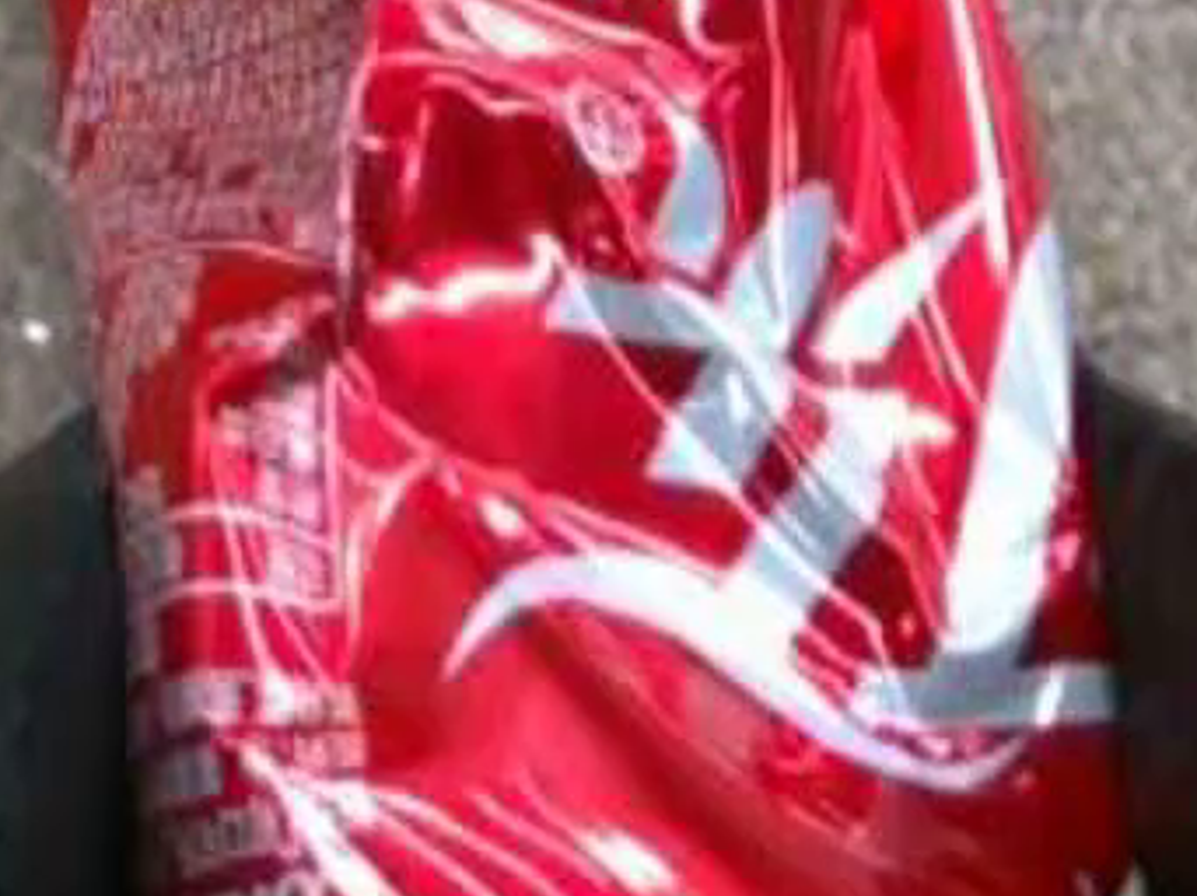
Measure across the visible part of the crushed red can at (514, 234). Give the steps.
True span ≈ 6.5 cm
Edge pixels: (84, 274), (1043, 185)
Span in pixels = √((1043 - 84)² + (274 - 185)²) = 963 px
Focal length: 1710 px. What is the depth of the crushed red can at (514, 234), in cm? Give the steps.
Distance = focal length · true span / span in pixels = 1710 · 6.5 / 963 = 11.5 cm
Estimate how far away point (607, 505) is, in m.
0.105
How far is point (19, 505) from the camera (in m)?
0.106
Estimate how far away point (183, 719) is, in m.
0.103
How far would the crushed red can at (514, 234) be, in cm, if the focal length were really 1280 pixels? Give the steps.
Distance = focal length · true span / span in pixels = 1280 · 6.5 / 963 = 8.6 cm
